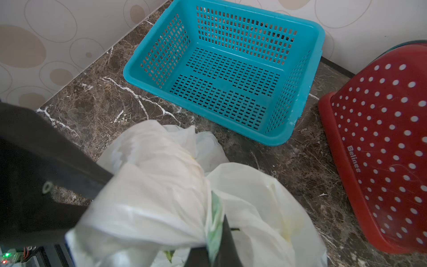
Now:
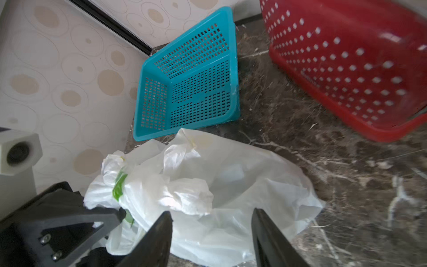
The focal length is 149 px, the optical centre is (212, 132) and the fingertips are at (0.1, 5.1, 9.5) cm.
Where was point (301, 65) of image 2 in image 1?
[354, 140]
